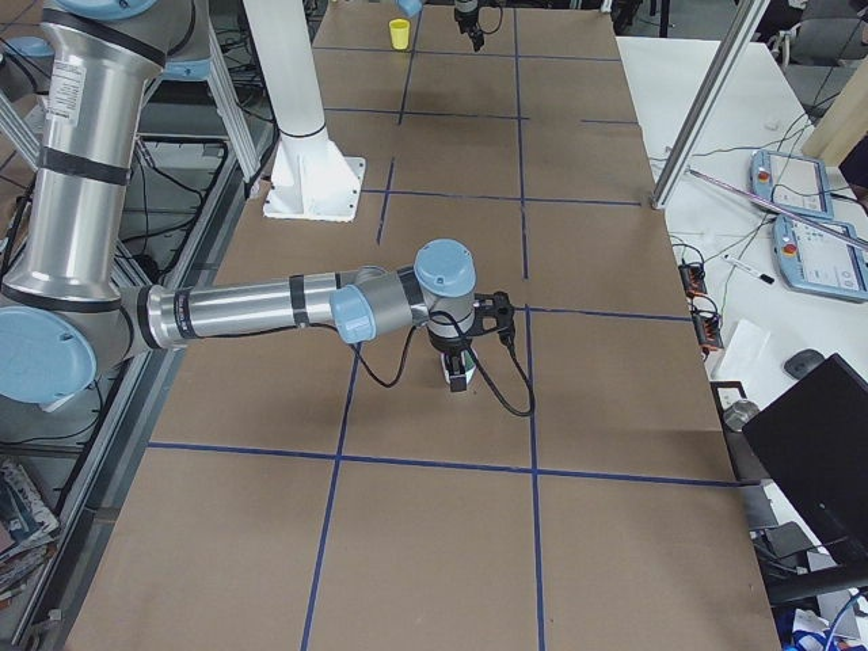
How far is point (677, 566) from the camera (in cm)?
90.9
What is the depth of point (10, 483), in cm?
160.1
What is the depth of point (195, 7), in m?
0.63
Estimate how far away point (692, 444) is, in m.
1.04
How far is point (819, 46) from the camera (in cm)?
263.0
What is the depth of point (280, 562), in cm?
91.2
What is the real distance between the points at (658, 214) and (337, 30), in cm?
150.0
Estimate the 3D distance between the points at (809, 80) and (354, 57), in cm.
235.9
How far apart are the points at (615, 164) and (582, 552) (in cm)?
114.7
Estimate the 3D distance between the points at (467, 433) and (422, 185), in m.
0.79
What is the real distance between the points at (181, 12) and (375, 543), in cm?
87.0
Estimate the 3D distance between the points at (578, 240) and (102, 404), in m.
1.79
